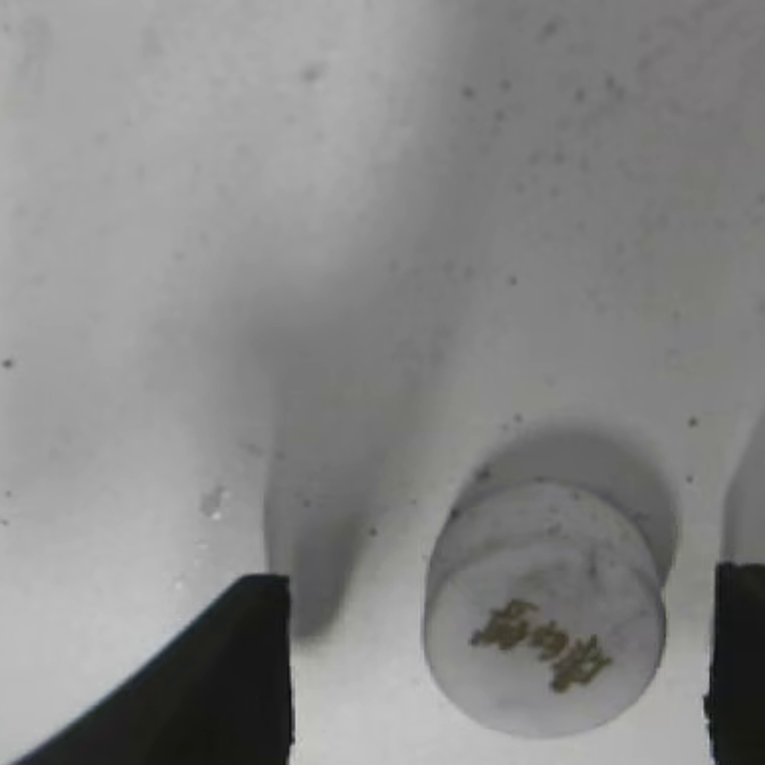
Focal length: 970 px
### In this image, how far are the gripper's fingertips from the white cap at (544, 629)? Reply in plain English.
Estimated at 0.5 inches.

